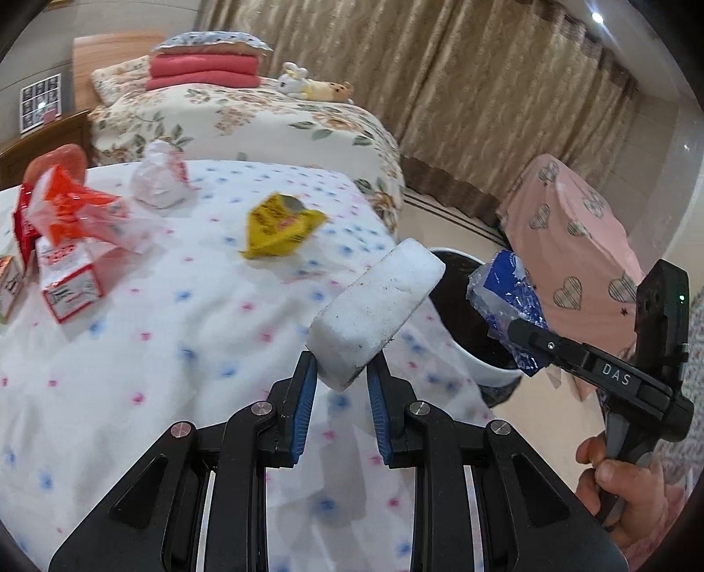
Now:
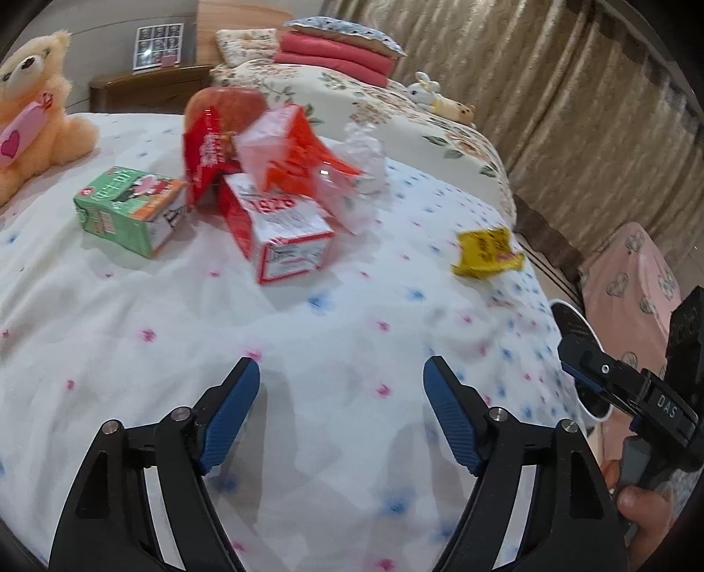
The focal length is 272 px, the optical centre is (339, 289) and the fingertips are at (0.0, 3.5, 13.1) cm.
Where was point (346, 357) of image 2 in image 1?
[110, 372]
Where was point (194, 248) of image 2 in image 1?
[26, 306]
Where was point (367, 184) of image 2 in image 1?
[161, 199]
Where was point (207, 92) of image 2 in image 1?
[35, 163]
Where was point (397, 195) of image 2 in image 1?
[204, 196]
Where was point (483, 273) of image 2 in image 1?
[274, 248]
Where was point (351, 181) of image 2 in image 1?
[109, 209]
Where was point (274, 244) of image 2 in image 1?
[48, 290]
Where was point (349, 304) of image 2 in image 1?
[117, 323]
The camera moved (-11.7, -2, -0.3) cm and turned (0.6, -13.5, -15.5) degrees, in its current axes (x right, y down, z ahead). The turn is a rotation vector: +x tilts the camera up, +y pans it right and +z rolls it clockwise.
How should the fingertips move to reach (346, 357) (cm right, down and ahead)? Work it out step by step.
Same point in image 1: (110, 372)
Lens distortion: too large to triangulate
Depth ≈ 14.3 cm
Right of the camera = (x - centre x) × depth / focal length = (346 - 339) × 14.3 / 272 = 0.4 cm
Down from the camera = (y - centre y) × depth / focal length = (357 - 289) × 14.3 / 272 = 3.6 cm
Offset = (right, down, depth) - fingertips = (0.4, 3.6, 14.3) - (0.0, 3.5, 13.1) = (0.4, 0.1, 1.2) cm
If I closed now, would that point be between the fingertips? maybe
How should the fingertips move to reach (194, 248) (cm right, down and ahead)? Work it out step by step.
Same point in image 1: (26, 306)
Lens distortion: too large to triangulate
Depth ≈ 15.8 cm
Right of the camera ≈ -9.4 cm
Down from the camera ≈ -2.7 cm
Offset = (right, down, depth) - fingertips = (-9.4, -2.7, 15.8) - (0.0, 3.5, 13.1) = (-9.4, -6.2, 2.7) cm
If I closed now, would that point be between the fingertips? no
